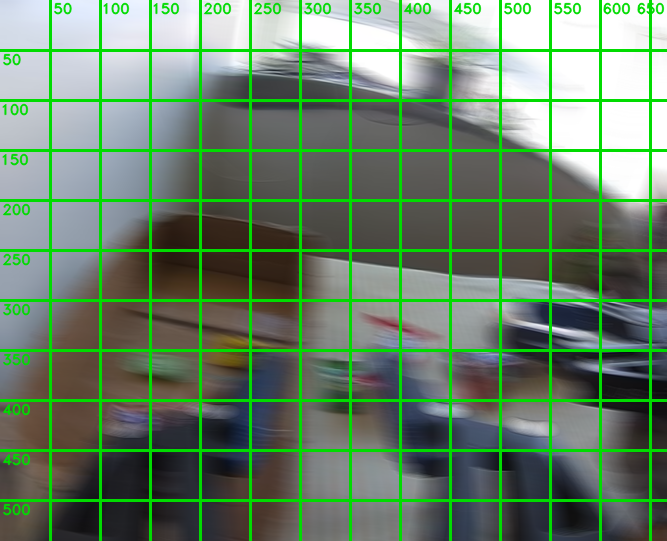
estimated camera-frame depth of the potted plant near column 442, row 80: 0.531 metres
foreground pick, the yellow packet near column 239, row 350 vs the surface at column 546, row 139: the yellow packet near column 239, row 350
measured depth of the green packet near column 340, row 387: 0.218 metres
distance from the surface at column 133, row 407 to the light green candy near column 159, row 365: 0.051 metres
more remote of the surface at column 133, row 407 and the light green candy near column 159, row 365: the light green candy near column 159, row 365
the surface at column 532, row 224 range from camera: 0.730 metres
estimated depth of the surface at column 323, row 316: 0.281 metres
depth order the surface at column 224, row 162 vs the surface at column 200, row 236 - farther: the surface at column 224, row 162
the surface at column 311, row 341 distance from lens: 0.254 metres
